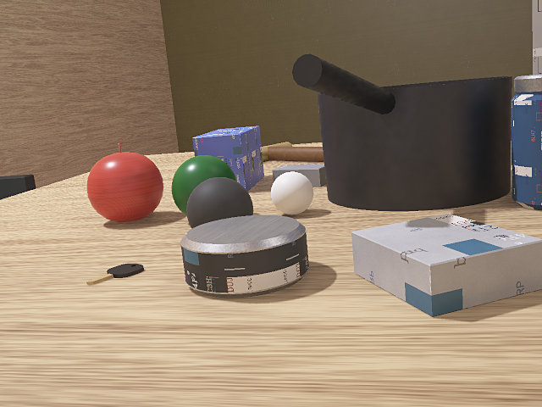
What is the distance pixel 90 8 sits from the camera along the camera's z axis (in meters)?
3.308

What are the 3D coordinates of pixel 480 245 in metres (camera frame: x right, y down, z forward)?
(0.117, 0.023, 0.321)

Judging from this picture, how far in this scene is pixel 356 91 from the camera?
436mm

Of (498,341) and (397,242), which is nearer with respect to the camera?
(498,341)

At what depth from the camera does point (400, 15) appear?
10.577 feet

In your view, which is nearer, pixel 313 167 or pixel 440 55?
pixel 313 167

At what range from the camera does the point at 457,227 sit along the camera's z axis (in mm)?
362

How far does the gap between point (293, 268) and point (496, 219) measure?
216 mm

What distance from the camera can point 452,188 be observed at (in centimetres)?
53.7

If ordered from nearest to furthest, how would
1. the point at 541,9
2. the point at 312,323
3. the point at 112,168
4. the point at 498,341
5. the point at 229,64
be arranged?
the point at 498,341 → the point at 312,323 → the point at 112,168 → the point at 541,9 → the point at 229,64

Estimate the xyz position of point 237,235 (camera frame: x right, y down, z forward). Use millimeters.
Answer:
(-22, 21, 373)

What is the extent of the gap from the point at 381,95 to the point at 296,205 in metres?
0.136

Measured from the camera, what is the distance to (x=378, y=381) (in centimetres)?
24.5

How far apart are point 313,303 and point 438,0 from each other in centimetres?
313.9

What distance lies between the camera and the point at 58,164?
310.5cm

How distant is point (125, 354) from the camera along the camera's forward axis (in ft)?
0.964

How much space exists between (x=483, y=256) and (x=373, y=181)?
252mm

